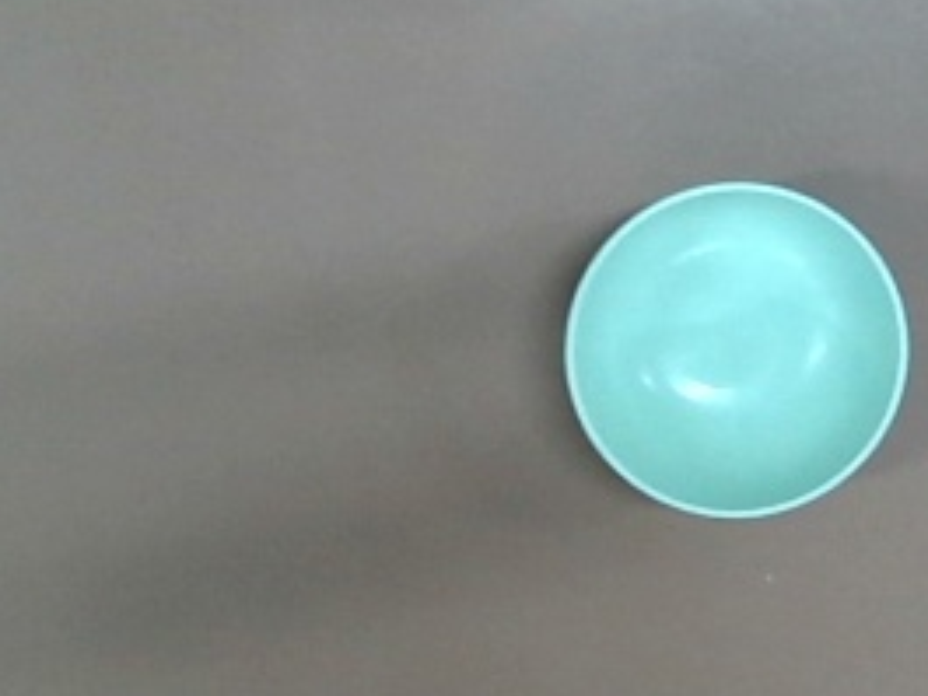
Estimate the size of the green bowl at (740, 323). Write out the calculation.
True size: about 13.6 cm
Edge pixels: (587, 425), (887, 275)
Apparent size = sqrt((887 - 587)^2 + (425 - 275)^2) = 335 px
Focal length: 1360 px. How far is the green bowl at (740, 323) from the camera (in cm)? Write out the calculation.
Depth = focal length * true size / apparent size = 1360 * 13.6 / 335 = 55.2 cm
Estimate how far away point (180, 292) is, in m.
0.575
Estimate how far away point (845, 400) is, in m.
0.568
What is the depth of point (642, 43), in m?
0.560
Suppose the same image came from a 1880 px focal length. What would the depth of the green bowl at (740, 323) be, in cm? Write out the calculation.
Depth = focal length * true size / apparent size = 1880 * 13.6 / 335 = 76.3 cm
